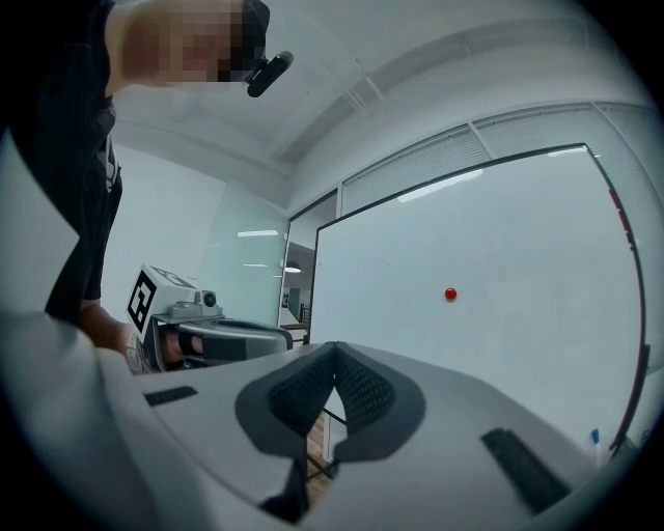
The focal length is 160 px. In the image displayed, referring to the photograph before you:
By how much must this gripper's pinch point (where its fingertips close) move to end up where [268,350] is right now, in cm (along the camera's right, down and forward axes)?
(-4.7, 1.7, 0.9)

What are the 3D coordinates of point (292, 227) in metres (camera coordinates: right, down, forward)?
(-0.527, -0.480, 1.914)

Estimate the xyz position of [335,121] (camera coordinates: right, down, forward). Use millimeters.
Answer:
(26, -1962, 1690)

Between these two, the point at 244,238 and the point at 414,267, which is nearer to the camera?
the point at 414,267

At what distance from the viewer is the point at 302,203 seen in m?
1.765

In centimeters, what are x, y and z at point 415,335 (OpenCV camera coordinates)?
(23.7, 20.3, 40.2)

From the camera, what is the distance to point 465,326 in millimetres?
315

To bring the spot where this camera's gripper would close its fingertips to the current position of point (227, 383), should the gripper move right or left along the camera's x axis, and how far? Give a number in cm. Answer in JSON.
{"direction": "left", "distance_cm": 3.4}

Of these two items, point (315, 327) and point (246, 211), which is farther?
point (246, 211)

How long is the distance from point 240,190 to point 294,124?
1146 millimetres

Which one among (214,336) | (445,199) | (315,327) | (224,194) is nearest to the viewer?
(214,336)

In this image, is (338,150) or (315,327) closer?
(315,327)

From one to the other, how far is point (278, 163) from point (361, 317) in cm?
253.7

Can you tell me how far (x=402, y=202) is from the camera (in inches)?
20.75

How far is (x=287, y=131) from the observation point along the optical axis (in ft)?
5.437

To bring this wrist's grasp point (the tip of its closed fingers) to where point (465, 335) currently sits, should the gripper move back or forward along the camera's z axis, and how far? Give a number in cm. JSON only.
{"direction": "forward", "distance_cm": 20.2}

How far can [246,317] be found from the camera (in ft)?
4.596

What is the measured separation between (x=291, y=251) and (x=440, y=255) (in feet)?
5.891

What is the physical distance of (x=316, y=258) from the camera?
0.826 metres

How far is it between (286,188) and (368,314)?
2288mm

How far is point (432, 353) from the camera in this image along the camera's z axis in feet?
1.164

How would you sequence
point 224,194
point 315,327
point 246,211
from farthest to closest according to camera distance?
point 246,211
point 224,194
point 315,327

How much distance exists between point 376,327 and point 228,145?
259.1cm

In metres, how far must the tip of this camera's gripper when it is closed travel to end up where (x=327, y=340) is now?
0.601

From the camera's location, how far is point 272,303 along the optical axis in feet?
5.316

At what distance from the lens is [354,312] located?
57.7 centimetres

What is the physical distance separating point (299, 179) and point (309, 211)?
0.686 meters
